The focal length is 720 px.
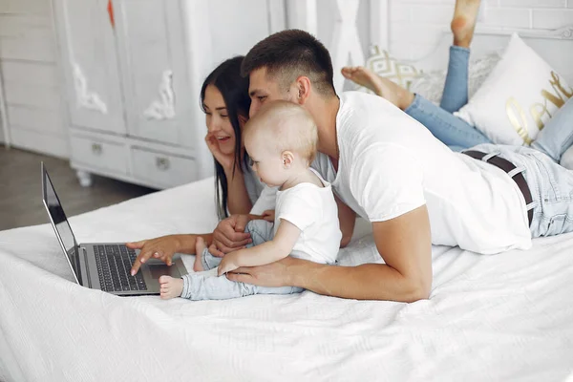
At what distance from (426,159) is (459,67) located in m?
1.05

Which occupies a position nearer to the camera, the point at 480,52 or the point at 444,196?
the point at 444,196

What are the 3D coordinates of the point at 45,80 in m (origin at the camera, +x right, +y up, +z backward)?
(-1.68, 0.77, -4.98)

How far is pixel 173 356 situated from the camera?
1333 mm

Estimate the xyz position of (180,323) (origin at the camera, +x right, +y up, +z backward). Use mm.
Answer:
(-203, -252, -1364)

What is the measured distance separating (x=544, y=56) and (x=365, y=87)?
2.57 ft

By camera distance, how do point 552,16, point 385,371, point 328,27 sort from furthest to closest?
point 328,27
point 552,16
point 385,371

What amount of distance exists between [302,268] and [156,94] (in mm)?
2134

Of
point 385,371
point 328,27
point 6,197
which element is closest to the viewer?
point 385,371

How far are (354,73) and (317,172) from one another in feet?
2.11

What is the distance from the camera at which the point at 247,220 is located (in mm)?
1889

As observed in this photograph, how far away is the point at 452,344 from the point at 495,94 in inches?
56.3

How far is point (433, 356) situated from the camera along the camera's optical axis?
50.1 inches

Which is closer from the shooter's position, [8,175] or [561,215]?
[561,215]

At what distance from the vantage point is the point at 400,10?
10.5 ft

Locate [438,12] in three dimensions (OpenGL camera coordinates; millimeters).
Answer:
(653, 764, -3072)

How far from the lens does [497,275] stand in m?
1.65

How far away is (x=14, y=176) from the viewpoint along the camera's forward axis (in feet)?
15.0

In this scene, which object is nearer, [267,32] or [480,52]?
[480,52]

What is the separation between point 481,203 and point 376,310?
427 millimetres

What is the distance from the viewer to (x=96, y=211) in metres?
2.26

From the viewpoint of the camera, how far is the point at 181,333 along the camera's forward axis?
1337 millimetres

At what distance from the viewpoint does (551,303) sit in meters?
1.49
